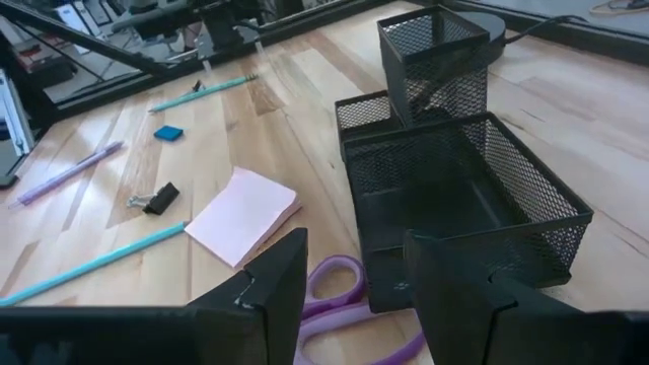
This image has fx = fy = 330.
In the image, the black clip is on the left.
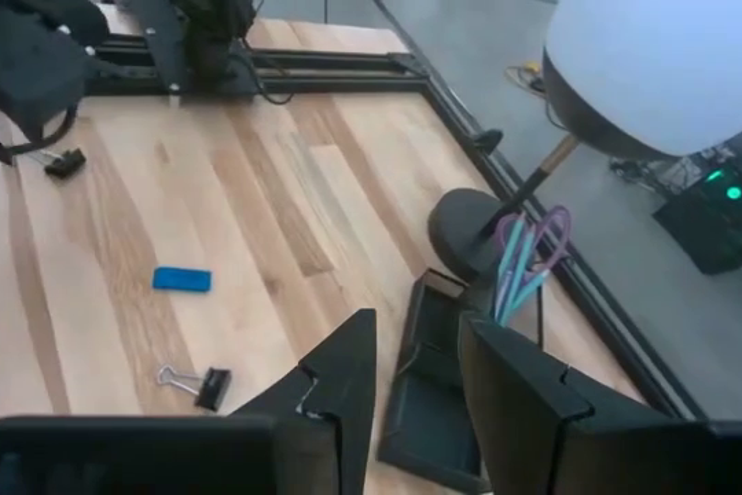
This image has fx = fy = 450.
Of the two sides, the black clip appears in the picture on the left.
